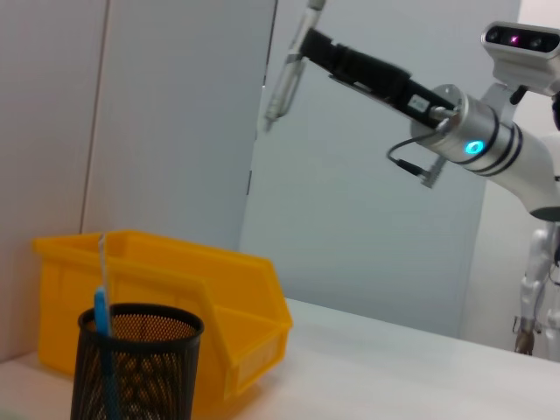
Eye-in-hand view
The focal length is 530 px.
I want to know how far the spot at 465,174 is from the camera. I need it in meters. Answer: The spot at 465,174 sits about 0.875 meters away.
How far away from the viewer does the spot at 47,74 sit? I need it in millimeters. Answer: Maybe 496 millimeters.
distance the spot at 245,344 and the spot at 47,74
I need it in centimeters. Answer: It's about 32.2 centimeters.
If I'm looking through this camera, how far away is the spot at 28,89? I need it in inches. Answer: Around 18.9 inches.
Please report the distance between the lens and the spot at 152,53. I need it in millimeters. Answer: Estimated at 632 millimeters.
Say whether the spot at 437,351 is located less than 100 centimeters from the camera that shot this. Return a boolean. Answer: True
